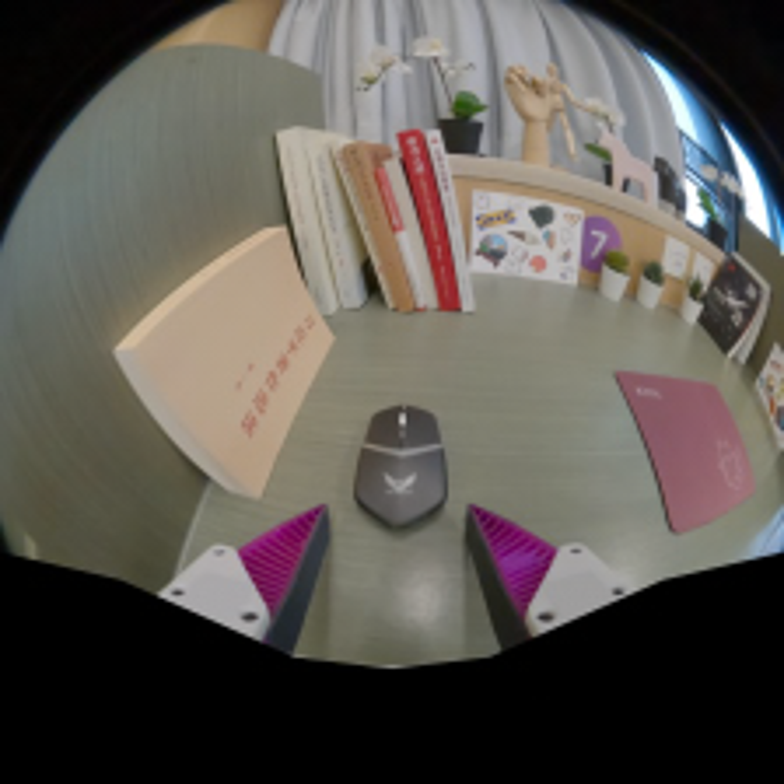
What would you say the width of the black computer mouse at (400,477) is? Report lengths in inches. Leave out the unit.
2.4
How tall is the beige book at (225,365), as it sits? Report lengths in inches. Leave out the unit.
5.9
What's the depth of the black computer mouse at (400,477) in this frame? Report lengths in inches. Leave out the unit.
7.8
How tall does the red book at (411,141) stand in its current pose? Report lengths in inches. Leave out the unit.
9.2
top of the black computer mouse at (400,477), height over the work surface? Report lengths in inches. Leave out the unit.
1.2
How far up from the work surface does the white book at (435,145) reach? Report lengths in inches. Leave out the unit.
9.4
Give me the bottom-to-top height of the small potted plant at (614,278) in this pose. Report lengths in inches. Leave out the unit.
3.2
